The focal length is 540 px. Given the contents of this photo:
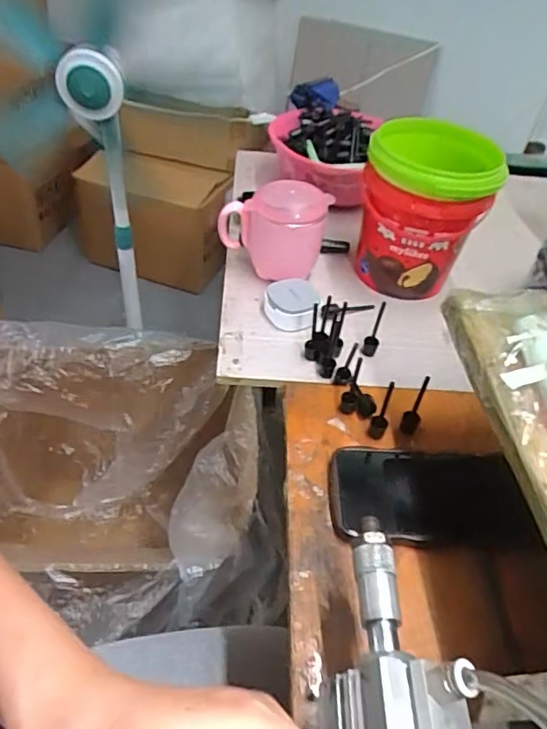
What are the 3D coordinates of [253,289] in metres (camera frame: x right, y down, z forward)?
(-0.021, -0.081, 0.581)

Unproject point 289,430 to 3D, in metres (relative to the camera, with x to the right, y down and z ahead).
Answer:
(0.014, 0.057, 0.462)

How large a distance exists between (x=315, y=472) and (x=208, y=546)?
0.298m

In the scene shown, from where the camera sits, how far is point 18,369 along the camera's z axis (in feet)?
2.724

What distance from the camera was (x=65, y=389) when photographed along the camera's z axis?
2.791ft

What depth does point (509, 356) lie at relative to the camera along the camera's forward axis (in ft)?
1.101

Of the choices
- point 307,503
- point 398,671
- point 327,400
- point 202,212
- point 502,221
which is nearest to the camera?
point 398,671

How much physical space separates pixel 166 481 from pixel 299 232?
731mm

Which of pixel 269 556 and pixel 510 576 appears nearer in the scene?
pixel 510 576

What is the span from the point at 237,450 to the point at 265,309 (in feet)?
1.006

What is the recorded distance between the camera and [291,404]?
0.479 m

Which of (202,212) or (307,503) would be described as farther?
(202,212)

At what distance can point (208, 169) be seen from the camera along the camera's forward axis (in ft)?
5.249

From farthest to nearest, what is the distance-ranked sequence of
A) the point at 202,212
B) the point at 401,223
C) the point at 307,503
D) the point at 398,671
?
the point at 202,212
the point at 401,223
the point at 307,503
the point at 398,671

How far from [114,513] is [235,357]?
673 millimetres

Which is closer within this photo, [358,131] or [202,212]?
[358,131]

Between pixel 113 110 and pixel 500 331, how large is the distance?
29.02 inches

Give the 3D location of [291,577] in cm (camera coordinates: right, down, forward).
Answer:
(1.3, 14.6, 36.8)

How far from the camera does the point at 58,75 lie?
83.2 cm

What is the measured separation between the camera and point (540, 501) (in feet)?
0.901

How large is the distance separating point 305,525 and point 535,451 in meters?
0.172

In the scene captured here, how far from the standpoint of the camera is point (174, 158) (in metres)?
1.611

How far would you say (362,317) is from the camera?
0.580m
